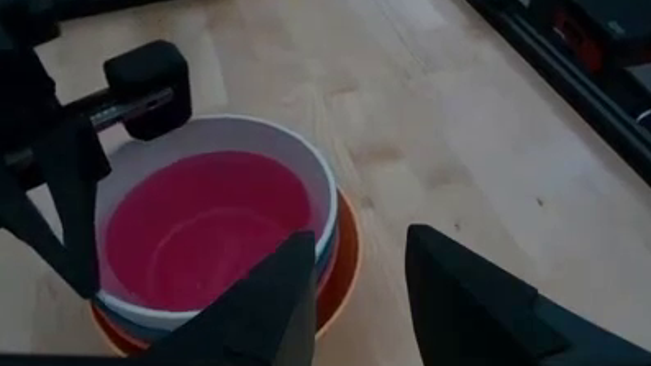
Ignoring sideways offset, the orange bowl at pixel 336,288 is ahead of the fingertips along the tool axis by 15.9 cm.
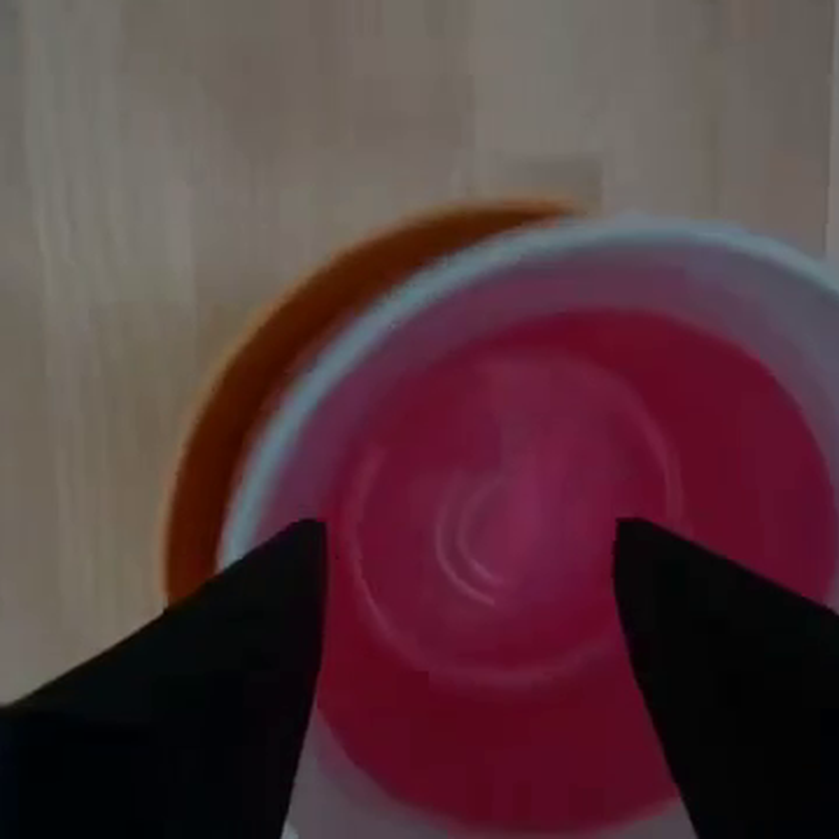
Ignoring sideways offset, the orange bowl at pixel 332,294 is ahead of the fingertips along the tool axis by 8.6 cm.
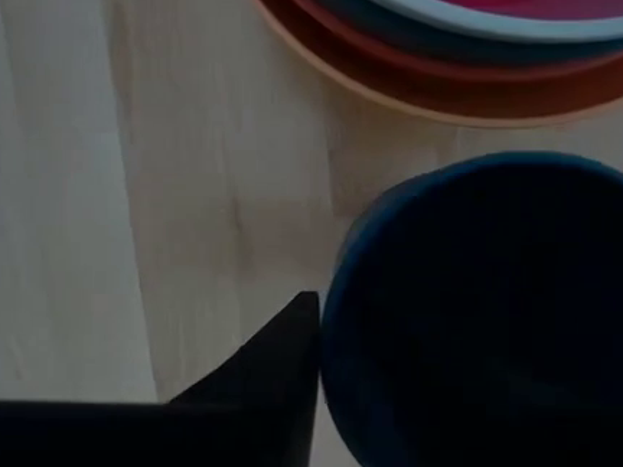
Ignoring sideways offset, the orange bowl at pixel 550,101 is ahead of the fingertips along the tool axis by 3.0 cm.
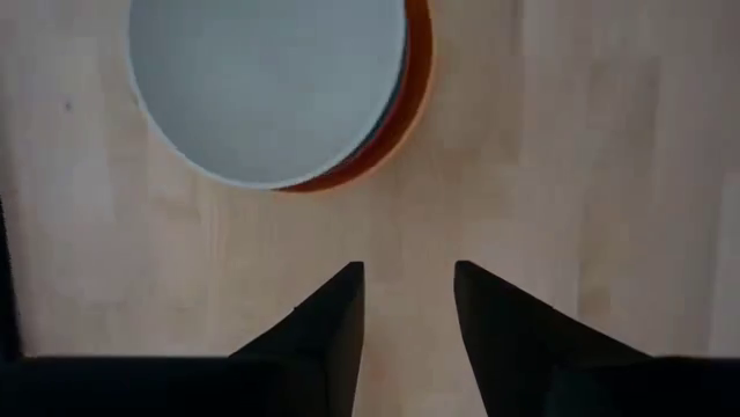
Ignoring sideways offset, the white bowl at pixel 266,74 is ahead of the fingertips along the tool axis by 13.3 cm.
